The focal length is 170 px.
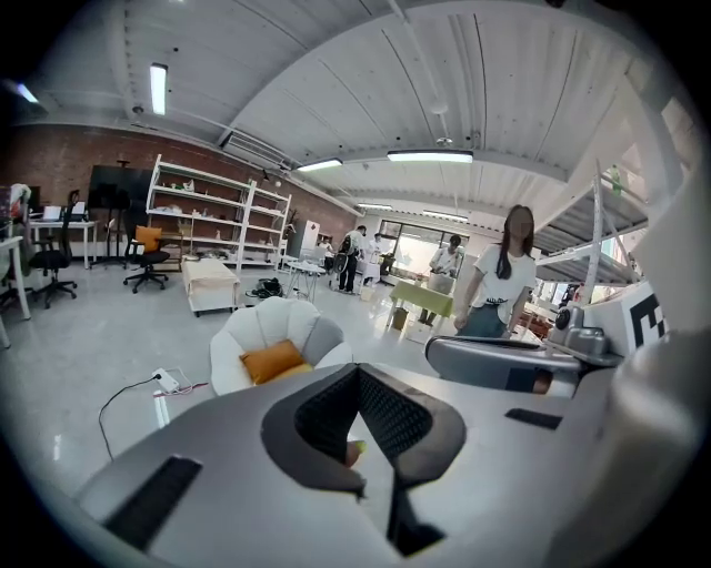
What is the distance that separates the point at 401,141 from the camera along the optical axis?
81.23 inches

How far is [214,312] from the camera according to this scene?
1.549 metres

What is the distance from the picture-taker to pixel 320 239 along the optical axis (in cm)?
549.9

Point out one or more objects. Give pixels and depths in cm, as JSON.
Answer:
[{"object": "pillow", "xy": [272, 361], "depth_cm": 85.7}]

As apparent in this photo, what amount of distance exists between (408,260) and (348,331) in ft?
12.158

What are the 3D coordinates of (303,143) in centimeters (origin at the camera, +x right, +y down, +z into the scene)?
(-100.0, -276.5, 265.6)

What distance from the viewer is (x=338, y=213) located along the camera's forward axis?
19.324ft

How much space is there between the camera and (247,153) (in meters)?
2.685

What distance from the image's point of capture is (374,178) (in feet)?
12.053

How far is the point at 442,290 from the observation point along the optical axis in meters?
2.187

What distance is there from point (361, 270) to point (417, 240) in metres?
2.343

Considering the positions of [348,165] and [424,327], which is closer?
[424,327]

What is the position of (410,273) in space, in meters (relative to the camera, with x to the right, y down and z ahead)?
(1.739, -0.333, 5.102)

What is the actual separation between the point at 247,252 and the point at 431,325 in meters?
4.507

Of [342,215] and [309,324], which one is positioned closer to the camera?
[309,324]

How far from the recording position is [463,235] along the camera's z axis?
4661 mm

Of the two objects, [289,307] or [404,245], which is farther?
[404,245]

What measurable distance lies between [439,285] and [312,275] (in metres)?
3.388
